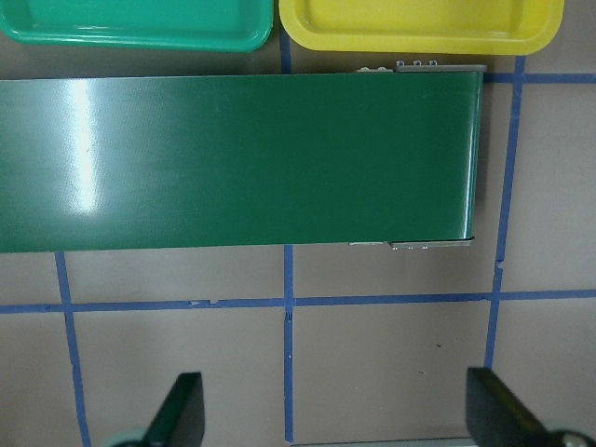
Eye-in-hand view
point-to-point distance the surface at (255, 271)–the surface at (74, 109)	0.23 m
sensor-to-surface at (255, 271) distance	0.48 m
the surface at (271, 358) z distance from camera	0.50 m
the surface at (458, 337) distance to camera	0.51 m
the surface at (74, 109) depth from viewpoint	0.37 m
camera range to the surface at (389, 297)	0.49 m
depth reading for the surface at (429, 403)	0.53 m
the surface at (337, 108) z distance from camera	0.38 m
